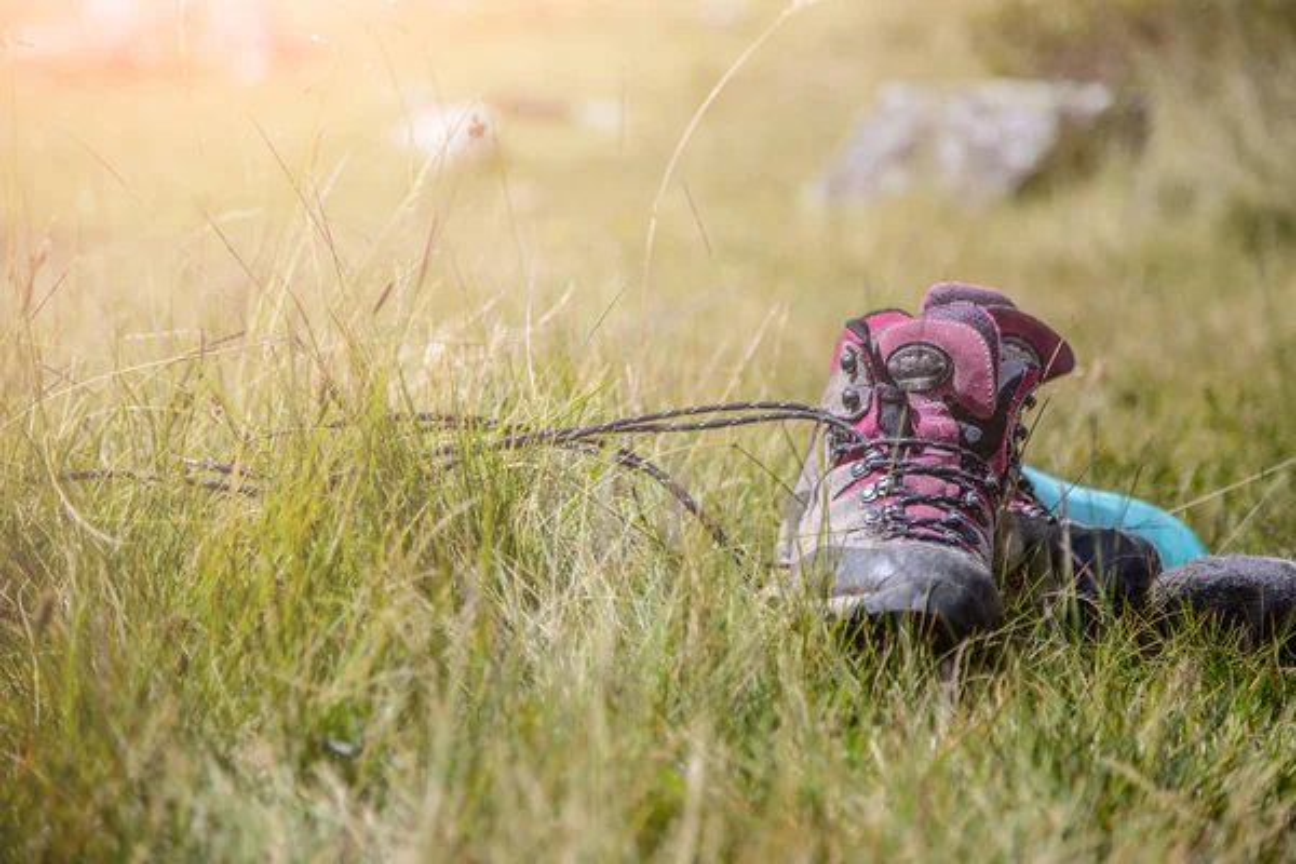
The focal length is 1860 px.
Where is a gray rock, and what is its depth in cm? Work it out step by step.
Pixel: (960, 139)
Endpoints: (806, 182), (1113, 106)
Apparent size = sqrt((1113 - 806)^2 + (182 - 106)^2) = 316 px
True size: about 56.2 cm
Distance = focal length * true size / apparent size = 1860 * 56.2 / 316 = 330.8 cm
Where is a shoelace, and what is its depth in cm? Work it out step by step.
Pixel: (547, 439)
Endpoints: (68, 471), (858, 433)
Apparent size = sqrt((858 - 68)^2 + (471 - 433)^2) = 791 px
True size: about 43.1 cm
Distance = focal length * true size / apparent size = 1860 * 43.1 / 791 = 101.3 cm
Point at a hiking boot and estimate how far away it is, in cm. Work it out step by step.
Pixel: (912, 467)
Endpoints: (873, 614), (960, 303)
Apparent size = sqrt((960 - 873)^2 + (614 - 303)^2) = 323 px
True size: about 17.2 cm
Distance = focal length * true size / apparent size = 1860 * 17.2 / 323 = 99.0 cm
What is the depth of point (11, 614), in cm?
89.9
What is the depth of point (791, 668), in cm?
86.4
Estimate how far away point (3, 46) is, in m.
0.942
